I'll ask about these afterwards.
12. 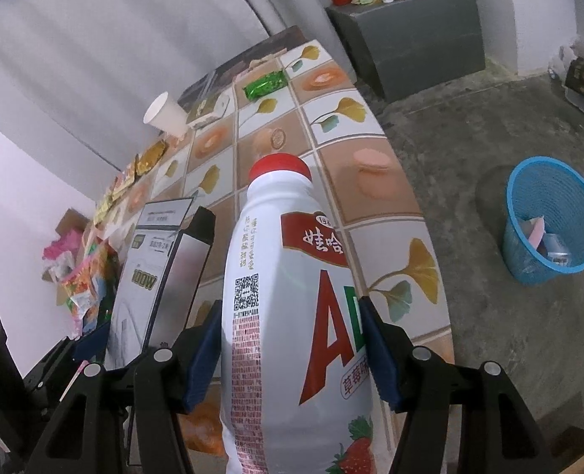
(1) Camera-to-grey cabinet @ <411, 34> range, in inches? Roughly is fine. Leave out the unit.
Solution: 24
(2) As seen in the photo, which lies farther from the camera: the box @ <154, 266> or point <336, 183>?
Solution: point <336, 183>
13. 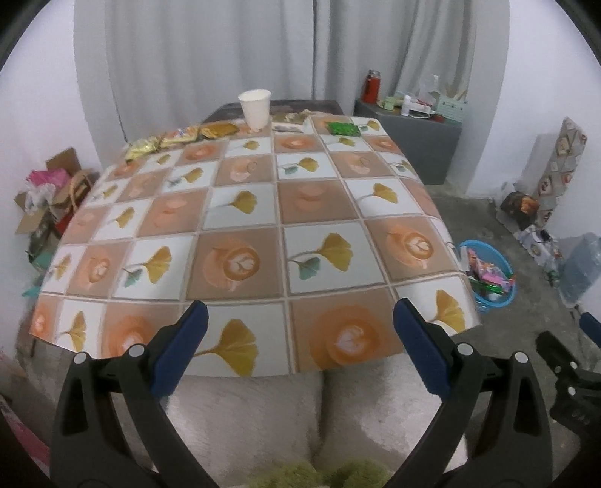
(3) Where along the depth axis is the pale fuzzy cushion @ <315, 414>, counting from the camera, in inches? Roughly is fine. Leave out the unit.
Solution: 7
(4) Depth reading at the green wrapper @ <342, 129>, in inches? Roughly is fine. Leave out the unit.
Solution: 18
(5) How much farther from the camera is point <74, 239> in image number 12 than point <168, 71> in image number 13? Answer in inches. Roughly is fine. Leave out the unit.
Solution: 9
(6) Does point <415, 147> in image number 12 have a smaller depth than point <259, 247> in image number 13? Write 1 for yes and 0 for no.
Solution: 0
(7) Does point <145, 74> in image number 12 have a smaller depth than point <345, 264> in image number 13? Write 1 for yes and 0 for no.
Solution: 0
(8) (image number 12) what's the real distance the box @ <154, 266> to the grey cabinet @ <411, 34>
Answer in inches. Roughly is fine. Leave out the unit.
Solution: 39
